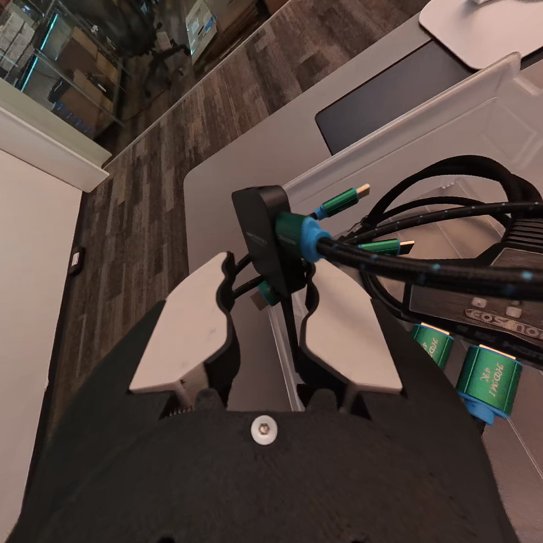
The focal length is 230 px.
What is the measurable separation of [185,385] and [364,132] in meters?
0.35

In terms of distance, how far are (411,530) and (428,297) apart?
4.77 inches

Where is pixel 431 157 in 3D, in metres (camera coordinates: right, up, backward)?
(0.144, 0.102, -0.205)

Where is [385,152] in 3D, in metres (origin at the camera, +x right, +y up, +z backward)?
(0.096, 0.100, -0.190)

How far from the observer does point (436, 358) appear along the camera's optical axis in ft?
0.40

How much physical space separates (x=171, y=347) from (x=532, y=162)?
262mm

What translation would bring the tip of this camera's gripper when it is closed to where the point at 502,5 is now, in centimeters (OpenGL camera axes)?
(26.4, 29.4, -11.6)

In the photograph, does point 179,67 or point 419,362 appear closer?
point 419,362

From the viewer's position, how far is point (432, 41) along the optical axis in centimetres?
29.3

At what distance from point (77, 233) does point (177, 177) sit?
1498mm

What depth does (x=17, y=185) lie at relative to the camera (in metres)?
2.12

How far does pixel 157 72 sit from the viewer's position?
2691 millimetres

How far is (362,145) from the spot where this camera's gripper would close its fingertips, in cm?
12.1

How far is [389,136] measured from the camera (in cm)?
17.7

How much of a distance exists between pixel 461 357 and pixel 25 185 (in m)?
3.32

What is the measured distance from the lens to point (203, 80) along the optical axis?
84.77 inches

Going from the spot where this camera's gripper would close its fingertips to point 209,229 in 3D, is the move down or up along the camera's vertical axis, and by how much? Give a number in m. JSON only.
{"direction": "up", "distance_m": 0.062}

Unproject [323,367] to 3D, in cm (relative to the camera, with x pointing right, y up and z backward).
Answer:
(1.5, -2.8, -6.7)

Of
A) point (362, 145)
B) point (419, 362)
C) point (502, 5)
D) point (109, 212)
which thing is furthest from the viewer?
point (109, 212)

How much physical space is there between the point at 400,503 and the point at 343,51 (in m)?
1.96

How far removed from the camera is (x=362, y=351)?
71 mm

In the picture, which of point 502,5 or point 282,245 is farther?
point 502,5

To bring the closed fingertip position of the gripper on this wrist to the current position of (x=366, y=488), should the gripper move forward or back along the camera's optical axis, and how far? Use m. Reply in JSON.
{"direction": "back", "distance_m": 0.102}

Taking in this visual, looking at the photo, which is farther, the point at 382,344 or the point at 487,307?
the point at 487,307

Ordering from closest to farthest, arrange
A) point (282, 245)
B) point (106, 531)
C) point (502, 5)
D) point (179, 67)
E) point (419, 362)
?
point (106, 531)
point (419, 362)
point (282, 245)
point (502, 5)
point (179, 67)

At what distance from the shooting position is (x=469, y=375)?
11.4 centimetres

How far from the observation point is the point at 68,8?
96.82 inches
